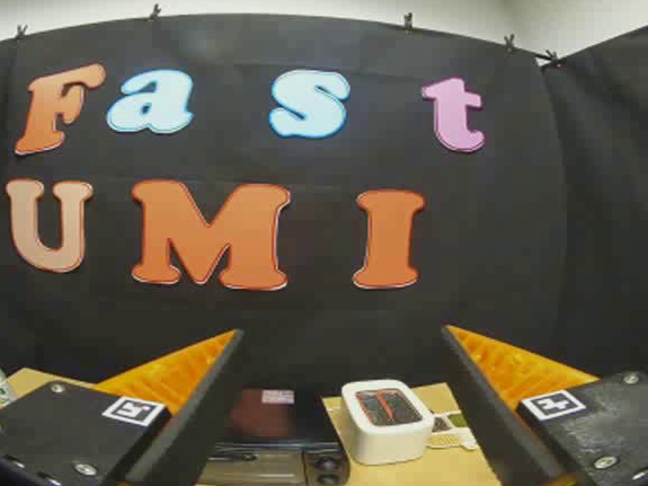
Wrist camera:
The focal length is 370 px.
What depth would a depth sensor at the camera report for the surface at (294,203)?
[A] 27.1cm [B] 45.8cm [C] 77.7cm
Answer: [C]
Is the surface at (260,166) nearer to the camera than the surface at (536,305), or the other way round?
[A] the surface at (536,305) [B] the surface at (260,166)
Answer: [B]
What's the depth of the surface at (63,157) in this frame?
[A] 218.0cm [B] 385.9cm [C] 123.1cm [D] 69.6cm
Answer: [D]
